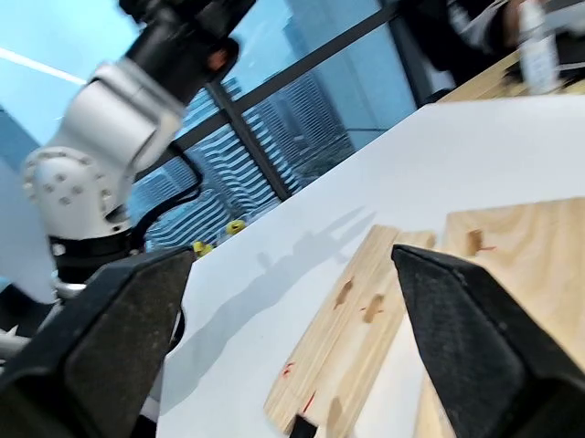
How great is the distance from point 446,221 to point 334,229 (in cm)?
15.6

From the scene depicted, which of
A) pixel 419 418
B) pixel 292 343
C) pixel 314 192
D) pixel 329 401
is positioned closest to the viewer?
pixel 419 418

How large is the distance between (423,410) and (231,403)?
0.179m

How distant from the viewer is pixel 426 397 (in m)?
0.186

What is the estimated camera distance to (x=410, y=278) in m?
0.087

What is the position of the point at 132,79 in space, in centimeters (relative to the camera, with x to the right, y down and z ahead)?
(-12.4, -12.1, 21.6)

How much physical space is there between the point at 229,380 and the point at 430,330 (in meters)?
0.273

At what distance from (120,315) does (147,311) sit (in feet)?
0.033

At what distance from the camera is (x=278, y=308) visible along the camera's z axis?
345 millimetres

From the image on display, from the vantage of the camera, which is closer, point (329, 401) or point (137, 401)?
point (137, 401)

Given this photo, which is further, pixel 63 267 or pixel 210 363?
pixel 210 363

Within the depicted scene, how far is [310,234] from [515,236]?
26.5 centimetres

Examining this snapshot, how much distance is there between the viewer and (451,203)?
340 millimetres

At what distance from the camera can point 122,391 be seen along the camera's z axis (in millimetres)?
62

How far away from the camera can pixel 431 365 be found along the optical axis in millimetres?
77

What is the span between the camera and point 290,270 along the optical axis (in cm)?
39.9

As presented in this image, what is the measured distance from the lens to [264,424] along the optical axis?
0.237 m

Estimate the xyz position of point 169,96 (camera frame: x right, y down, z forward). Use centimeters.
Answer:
(-10.0, -11.4, 22.7)

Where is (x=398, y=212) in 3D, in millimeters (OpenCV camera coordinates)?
(145, -32, 379)

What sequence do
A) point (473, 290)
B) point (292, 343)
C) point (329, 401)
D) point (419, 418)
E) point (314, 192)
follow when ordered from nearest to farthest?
point (473, 290) → point (419, 418) → point (329, 401) → point (292, 343) → point (314, 192)

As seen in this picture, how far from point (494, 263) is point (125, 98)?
0.327 meters

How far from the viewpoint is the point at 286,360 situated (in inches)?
10.82

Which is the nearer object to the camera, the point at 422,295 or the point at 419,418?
the point at 422,295
